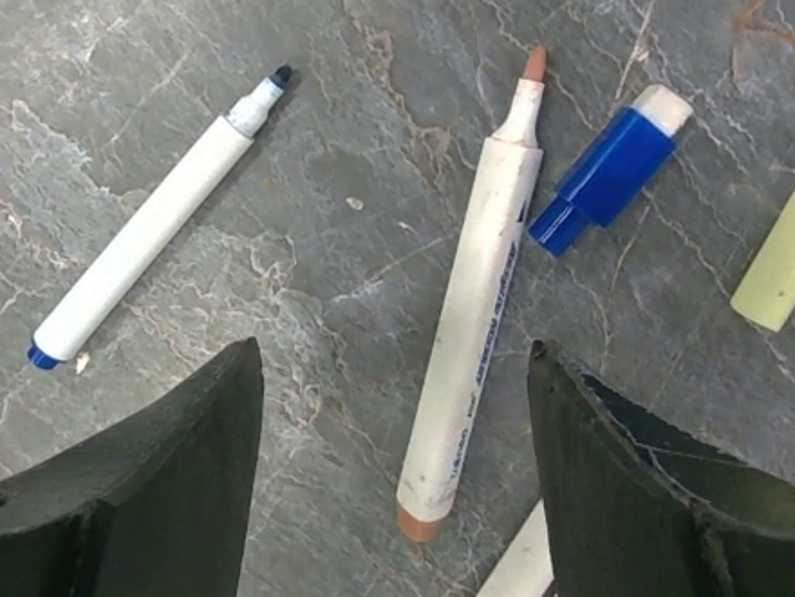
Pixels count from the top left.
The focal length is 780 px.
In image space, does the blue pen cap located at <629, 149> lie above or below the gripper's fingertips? above
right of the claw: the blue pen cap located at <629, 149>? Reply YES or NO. YES
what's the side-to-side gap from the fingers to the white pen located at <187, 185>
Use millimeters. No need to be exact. left 45 mm
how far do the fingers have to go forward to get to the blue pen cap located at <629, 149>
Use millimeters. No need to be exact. 36 mm
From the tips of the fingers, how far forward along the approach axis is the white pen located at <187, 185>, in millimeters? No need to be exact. 37 mm
